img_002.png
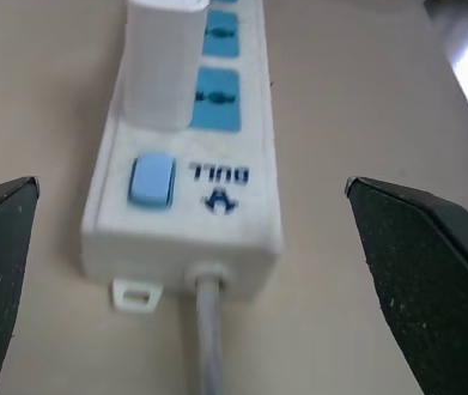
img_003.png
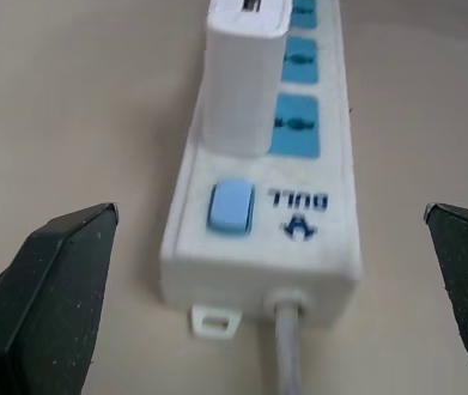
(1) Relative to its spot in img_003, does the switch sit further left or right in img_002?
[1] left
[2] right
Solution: 1
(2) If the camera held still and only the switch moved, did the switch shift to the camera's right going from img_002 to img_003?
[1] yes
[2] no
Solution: 1
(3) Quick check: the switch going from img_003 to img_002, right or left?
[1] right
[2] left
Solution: 2
